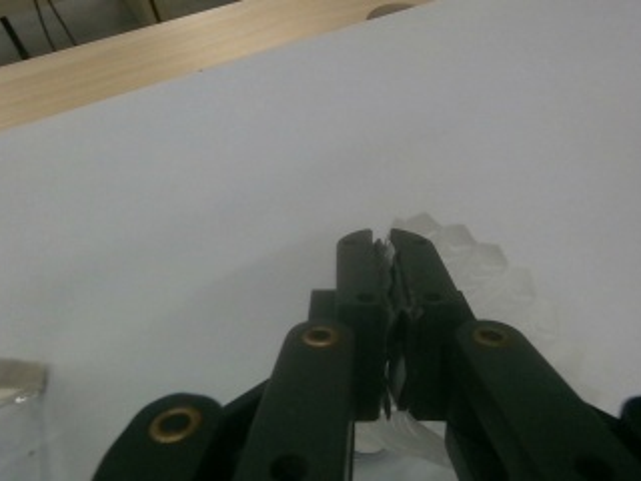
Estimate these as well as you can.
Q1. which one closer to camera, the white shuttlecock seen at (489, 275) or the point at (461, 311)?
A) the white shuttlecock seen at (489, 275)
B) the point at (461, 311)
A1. B

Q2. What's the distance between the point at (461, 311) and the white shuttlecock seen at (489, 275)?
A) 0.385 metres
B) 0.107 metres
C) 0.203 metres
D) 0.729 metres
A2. B

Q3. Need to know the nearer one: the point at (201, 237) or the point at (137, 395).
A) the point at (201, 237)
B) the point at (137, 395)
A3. B

